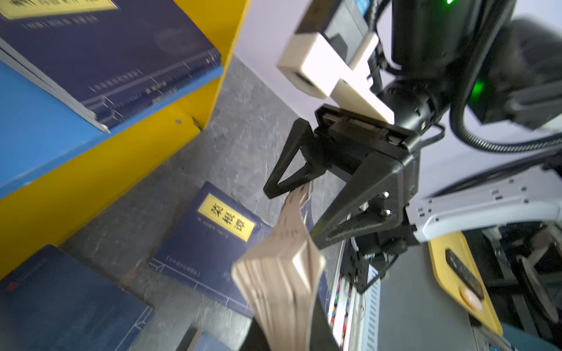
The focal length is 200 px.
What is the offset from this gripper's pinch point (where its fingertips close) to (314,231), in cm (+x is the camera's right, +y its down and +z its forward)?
(2.0, -1.6, 3.0)

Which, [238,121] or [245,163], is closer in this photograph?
[245,163]

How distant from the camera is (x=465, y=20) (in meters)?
0.12

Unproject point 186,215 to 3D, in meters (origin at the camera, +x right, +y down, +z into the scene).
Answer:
(-0.149, 0.061, 0.304)

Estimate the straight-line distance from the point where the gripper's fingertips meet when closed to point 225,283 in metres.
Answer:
0.24

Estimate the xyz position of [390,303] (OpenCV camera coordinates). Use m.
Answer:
(0.245, 0.278, 0.449)

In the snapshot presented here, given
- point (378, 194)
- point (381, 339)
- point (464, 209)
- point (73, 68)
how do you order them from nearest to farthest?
point (378, 194), point (73, 68), point (464, 209), point (381, 339)

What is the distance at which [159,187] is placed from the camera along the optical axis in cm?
31.8

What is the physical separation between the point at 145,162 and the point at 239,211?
0.551ft

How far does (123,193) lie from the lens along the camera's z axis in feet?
0.94

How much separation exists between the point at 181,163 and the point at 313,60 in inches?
12.92

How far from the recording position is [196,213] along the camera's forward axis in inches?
12.23

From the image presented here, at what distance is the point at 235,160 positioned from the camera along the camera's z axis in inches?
16.48

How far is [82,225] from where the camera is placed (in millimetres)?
247

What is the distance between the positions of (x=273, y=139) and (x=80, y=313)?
419mm

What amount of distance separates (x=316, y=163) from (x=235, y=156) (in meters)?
0.27

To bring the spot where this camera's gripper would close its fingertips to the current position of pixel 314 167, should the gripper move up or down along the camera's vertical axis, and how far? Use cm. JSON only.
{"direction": "up", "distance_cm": 5.6}

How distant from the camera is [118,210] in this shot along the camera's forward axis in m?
0.28

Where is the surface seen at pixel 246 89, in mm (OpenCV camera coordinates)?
(-103, -219, 550)

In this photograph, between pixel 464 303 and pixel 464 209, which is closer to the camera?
pixel 464 209

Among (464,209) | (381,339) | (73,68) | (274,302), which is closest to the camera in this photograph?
(274,302)

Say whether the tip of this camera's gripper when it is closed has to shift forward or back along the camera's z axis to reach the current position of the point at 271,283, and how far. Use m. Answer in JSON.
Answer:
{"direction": "back", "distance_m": 0.019}

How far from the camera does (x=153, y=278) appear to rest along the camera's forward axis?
0.26 m

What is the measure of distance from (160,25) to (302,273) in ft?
1.01

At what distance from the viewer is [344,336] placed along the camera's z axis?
35.4 centimetres

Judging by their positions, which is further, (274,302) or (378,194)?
(378,194)

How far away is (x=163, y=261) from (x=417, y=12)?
1.146ft
